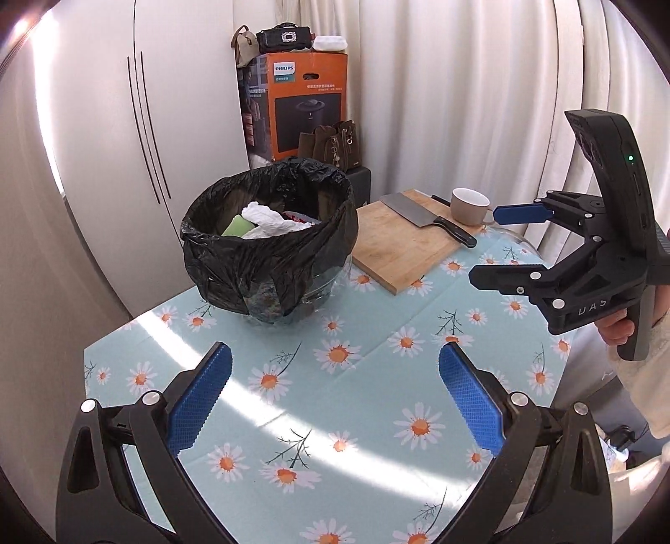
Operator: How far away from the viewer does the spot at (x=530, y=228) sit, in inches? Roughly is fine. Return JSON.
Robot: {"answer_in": 28}
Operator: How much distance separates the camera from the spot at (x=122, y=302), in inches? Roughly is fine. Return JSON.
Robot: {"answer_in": 45}
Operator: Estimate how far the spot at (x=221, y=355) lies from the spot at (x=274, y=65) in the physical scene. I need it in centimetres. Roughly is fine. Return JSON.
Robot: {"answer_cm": 114}
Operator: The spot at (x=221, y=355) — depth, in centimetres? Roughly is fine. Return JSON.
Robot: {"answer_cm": 10}
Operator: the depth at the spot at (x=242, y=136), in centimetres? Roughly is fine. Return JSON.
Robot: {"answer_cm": 117}
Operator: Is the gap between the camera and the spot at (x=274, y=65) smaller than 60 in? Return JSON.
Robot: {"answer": true}
